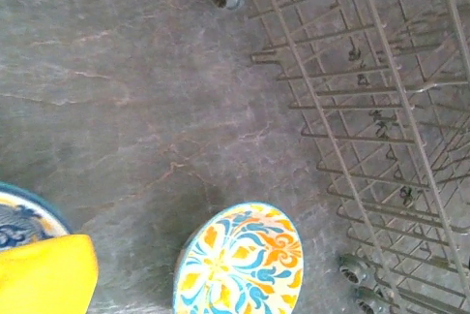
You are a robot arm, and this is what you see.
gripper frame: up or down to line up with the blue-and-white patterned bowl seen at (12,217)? Down.
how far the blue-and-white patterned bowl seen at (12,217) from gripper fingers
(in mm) Approximately 198 mm.
